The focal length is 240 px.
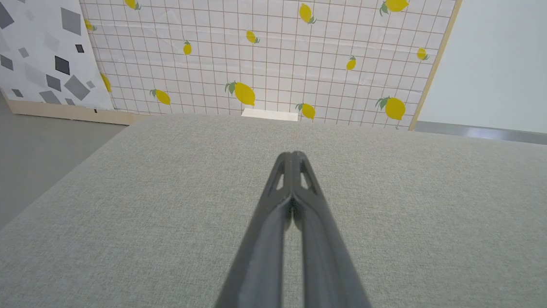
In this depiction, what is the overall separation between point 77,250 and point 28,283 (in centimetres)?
3.9

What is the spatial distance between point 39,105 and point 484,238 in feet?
5.045

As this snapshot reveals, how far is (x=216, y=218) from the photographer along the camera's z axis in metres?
0.236

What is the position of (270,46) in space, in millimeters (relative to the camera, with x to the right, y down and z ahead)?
(-13, -375, 795)

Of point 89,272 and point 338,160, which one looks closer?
point 89,272

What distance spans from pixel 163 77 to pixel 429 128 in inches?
47.17

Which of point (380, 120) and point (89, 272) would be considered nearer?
point (89, 272)

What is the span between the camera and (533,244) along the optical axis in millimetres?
215

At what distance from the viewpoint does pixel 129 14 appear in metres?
0.775

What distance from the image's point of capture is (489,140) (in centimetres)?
40.9

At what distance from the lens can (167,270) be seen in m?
0.195

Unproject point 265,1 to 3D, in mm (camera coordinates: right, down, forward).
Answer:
(-28, -485, 718)

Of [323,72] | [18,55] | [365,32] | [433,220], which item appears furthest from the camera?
[18,55]

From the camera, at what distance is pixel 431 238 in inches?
8.68

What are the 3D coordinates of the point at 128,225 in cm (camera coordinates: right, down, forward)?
(-13.9, 6.9, 22.9)

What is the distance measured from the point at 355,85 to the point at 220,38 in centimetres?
50.8

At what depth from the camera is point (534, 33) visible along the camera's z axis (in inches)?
31.96

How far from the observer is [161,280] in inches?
7.46

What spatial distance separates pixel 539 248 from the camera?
0.211 m

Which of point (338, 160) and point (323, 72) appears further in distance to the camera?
point (323, 72)

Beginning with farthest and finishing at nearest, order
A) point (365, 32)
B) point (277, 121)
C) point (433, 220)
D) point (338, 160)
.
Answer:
1. point (365, 32)
2. point (277, 121)
3. point (338, 160)
4. point (433, 220)

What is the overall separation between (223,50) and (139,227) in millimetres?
736

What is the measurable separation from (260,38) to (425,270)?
0.788 meters
